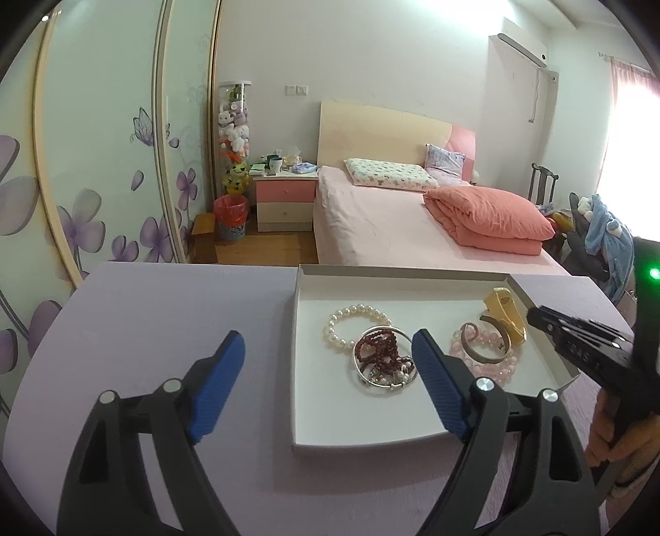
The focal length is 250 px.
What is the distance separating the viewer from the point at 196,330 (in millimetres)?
241

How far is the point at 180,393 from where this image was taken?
0.067m

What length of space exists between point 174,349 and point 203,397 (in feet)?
0.626

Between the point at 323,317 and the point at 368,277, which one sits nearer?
the point at 323,317

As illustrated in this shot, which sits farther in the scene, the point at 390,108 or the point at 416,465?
the point at 390,108

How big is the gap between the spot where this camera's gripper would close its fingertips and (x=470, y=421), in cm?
8.4

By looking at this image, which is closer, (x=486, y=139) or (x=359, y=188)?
(x=359, y=188)

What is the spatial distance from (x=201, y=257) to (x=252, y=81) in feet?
4.656

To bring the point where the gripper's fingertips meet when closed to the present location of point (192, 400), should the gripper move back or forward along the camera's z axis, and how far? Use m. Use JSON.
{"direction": "back", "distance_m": 0.063}

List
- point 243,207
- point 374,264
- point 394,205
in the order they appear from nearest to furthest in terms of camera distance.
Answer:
point 374,264 → point 394,205 → point 243,207

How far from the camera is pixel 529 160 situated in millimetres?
2087

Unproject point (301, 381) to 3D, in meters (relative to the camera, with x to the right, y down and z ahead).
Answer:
(-0.025, 0.099, 0.208)

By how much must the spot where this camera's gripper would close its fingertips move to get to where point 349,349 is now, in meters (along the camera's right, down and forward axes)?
(0.020, 0.044, 0.113)

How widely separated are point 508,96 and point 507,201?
70.17 inches

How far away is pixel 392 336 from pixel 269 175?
1706 millimetres

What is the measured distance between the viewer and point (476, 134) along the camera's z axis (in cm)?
191.6

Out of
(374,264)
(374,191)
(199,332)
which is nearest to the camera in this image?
(199,332)

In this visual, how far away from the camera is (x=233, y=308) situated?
0.275 metres

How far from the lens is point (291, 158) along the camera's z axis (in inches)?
71.68

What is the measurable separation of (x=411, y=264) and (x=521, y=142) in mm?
2513

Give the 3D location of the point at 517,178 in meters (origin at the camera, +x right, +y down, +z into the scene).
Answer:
(2.181, -1.055, 2.209)

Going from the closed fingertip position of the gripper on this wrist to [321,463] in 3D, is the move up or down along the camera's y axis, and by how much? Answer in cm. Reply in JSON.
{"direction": "down", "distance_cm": 11.2}

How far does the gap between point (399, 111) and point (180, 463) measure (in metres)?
2.256

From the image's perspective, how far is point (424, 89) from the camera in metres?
1.669

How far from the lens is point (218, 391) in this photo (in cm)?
8.3

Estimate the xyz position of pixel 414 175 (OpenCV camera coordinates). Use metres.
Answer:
(0.633, -0.698, 1.718)

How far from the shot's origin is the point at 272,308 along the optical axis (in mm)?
283
